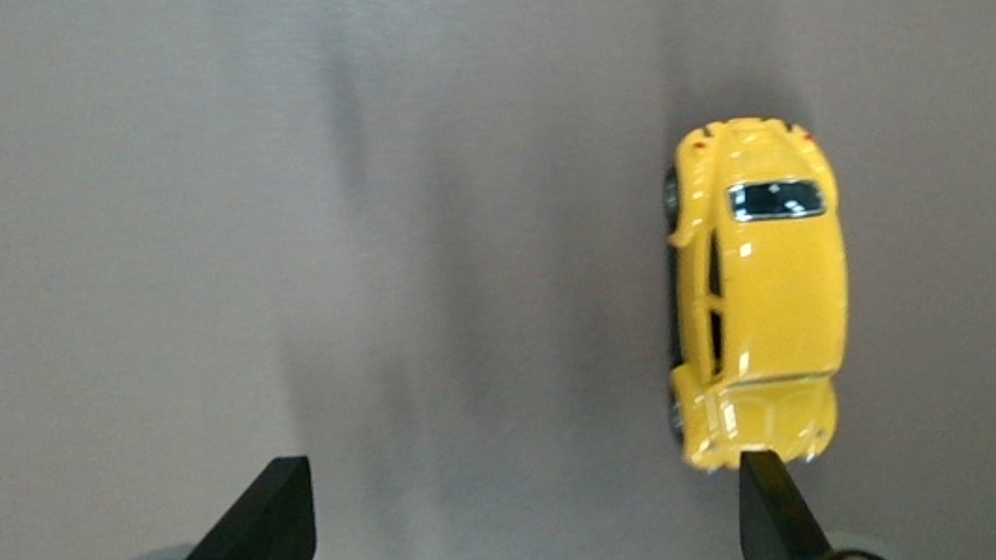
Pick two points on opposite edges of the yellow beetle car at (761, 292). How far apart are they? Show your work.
True size ≈ 5.0 cm
Endpoints: (671, 295), (845, 290)
Size in pixels = √((845 - 671)² + (295 - 290)²) = 174 px
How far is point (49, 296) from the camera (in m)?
0.203
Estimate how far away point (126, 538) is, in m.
0.215
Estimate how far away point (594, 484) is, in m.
0.233
